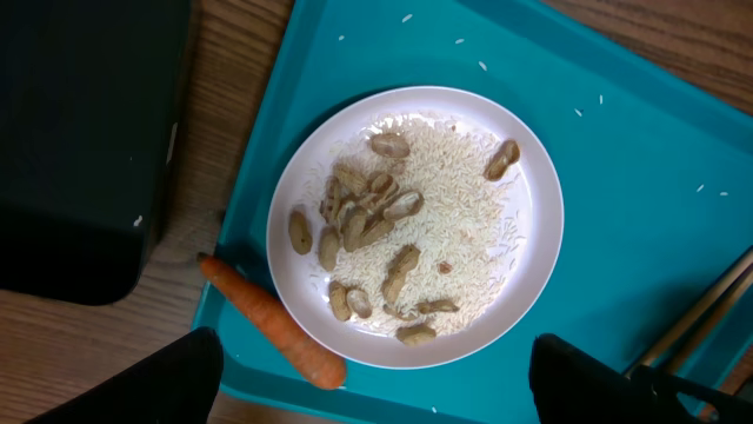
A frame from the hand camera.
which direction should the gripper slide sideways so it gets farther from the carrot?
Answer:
right
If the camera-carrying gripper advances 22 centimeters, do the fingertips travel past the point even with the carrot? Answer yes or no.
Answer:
Yes.
